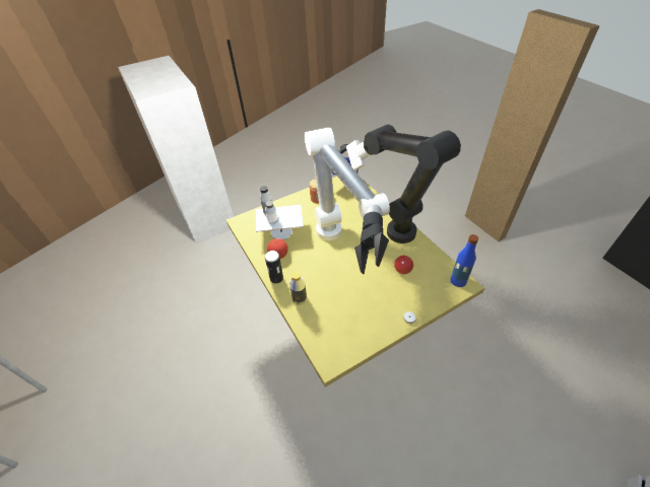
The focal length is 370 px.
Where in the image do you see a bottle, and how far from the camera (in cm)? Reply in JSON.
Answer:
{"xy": [464, 263], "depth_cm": 127.5}

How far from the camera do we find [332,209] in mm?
1481

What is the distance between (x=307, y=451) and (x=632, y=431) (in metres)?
1.623

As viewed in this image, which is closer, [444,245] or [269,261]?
[269,261]

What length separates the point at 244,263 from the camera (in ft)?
8.942

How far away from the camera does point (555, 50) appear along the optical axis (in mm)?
1890

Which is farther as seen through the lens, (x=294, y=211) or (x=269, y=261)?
(x=294, y=211)

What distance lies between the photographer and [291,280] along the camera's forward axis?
127.5cm

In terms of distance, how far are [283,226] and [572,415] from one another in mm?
1778

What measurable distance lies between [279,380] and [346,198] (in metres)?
1.114

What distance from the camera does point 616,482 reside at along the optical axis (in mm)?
1714

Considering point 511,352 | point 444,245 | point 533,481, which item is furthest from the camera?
point 444,245

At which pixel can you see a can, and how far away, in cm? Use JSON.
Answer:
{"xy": [274, 267], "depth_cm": 134.2}

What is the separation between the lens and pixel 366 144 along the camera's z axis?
154.1 cm

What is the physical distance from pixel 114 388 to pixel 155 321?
0.448 m

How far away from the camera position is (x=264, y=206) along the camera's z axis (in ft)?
4.928

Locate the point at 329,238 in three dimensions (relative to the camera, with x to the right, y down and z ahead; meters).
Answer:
(0.019, -0.019, 1.546)

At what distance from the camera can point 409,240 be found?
152.4 centimetres

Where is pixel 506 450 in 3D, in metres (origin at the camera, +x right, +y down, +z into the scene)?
(0.886, 1.015, 1.820)
